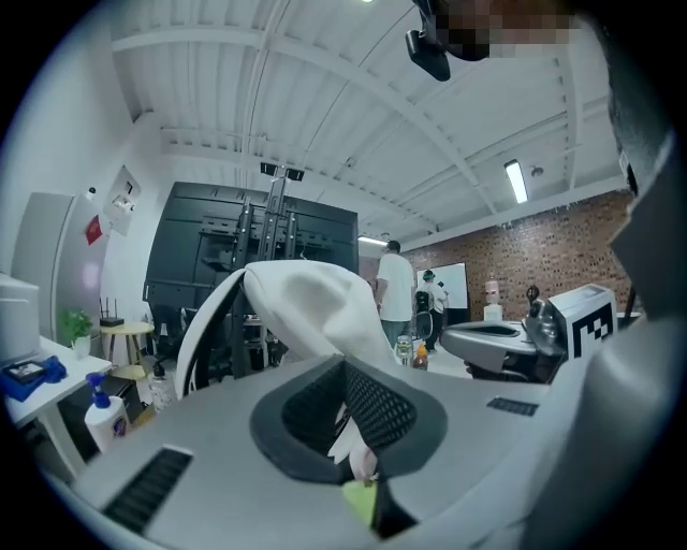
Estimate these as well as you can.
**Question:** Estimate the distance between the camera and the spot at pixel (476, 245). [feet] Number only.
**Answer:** 10.7

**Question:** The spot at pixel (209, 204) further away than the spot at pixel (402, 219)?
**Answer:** no

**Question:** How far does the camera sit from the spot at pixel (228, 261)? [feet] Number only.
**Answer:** 2.3

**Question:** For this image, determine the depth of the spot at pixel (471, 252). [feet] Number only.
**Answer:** 11.0

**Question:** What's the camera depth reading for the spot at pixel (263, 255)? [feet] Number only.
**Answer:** 2.4

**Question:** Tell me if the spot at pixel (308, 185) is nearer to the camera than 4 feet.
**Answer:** no

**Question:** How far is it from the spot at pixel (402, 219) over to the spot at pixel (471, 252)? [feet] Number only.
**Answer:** 6.4

